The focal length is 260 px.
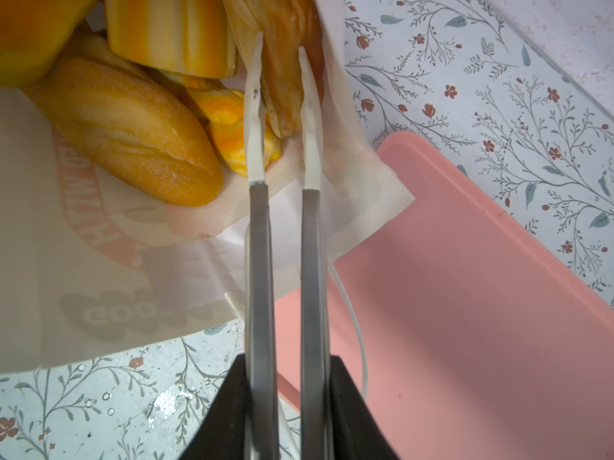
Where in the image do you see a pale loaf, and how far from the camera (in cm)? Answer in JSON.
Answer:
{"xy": [131, 131], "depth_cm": 14.1}

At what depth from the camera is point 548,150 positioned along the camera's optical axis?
329 mm

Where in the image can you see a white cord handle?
(355,318)

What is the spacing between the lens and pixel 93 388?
0.647ft

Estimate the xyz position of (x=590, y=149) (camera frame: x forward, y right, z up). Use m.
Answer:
(0.343, 0.353, 0.095)

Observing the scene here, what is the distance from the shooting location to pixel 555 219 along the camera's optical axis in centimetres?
31.6

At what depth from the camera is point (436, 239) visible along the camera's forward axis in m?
0.28

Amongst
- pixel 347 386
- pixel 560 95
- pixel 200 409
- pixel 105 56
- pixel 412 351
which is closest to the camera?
pixel 347 386

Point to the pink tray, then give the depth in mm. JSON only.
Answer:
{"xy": [482, 298], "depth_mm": 278}

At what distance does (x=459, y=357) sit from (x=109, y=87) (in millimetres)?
346

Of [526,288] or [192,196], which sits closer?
[192,196]

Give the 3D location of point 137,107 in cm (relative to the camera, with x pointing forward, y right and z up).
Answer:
(14.0, -9.7, 6.6)

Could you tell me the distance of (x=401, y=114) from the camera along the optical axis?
294mm

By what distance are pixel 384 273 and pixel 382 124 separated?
0.15 m

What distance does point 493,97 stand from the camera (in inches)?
12.79

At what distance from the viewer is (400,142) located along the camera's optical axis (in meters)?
0.28

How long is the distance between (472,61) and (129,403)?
492mm

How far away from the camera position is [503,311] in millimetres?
280

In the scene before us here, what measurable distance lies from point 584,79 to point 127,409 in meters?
0.64

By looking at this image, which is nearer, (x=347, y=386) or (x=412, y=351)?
(x=347, y=386)
